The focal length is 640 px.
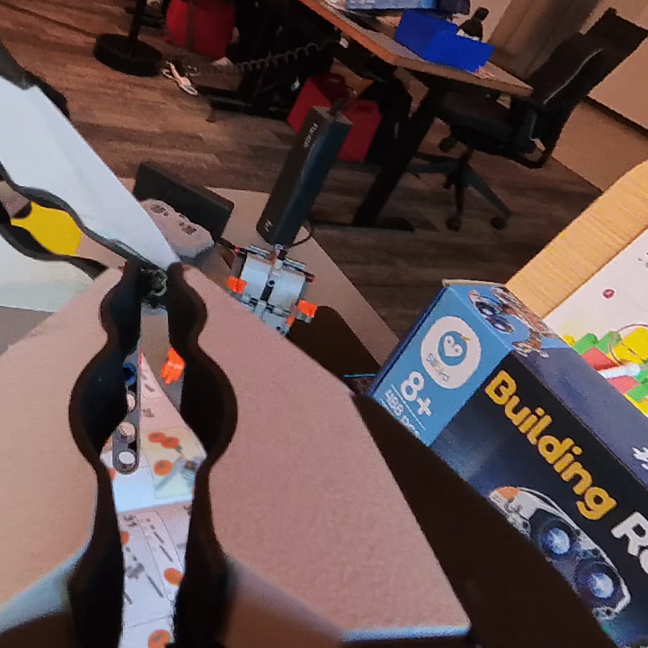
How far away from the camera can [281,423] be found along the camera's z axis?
0.299ft

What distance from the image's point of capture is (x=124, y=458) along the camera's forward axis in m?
0.37

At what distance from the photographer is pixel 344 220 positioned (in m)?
2.88

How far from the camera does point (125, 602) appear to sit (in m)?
0.40

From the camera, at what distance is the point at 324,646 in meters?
0.07

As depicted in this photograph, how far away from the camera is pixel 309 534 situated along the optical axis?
7.6 centimetres
